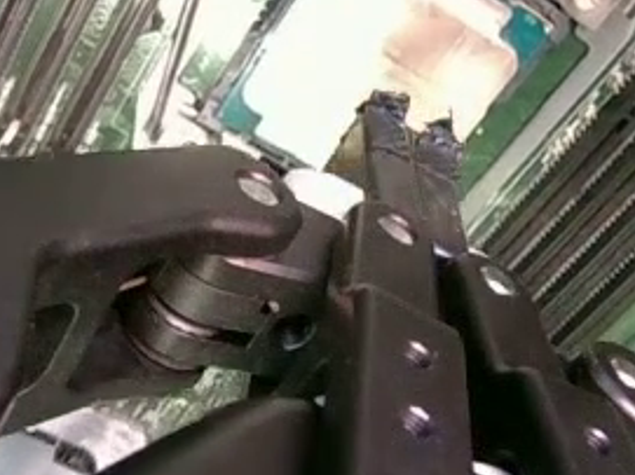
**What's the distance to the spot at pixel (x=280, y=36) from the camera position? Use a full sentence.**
The camera sees the spot at pixel (x=280, y=36) at a depth of 17.6 cm.

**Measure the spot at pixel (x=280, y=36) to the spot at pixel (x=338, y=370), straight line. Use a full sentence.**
The real-world distance between the spot at pixel (x=280, y=36) and the spot at pixel (x=338, y=370) is approximately 10.3 cm.

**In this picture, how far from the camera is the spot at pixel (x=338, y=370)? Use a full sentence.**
The depth at the spot at pixel (x=338, y=370) is 8.7 cm.

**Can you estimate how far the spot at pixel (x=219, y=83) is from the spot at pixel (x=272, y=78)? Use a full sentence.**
The actual distance between the spot at pixel (x=272, y=78) and the spot at pixel (x=219, y=83) is close to 1.4 cm.

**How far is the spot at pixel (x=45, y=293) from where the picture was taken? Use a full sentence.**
The depth at the spot at pixel (x=45, y=293) is 8.7 cm.

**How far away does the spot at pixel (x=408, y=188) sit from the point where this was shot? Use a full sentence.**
From the viewpoint of this photo, the spot at pixel (x=408, y=188) is 14.0 cm away.

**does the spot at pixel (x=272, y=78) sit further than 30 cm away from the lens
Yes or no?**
No.

